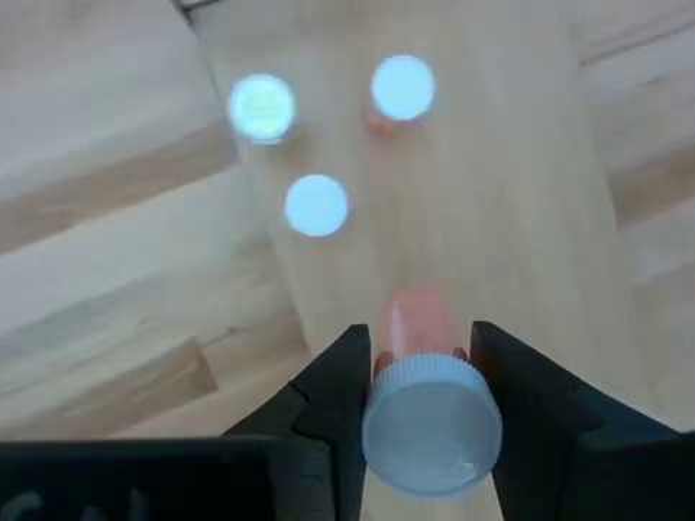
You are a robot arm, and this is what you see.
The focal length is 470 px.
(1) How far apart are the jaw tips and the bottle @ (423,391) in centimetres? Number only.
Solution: 3.5
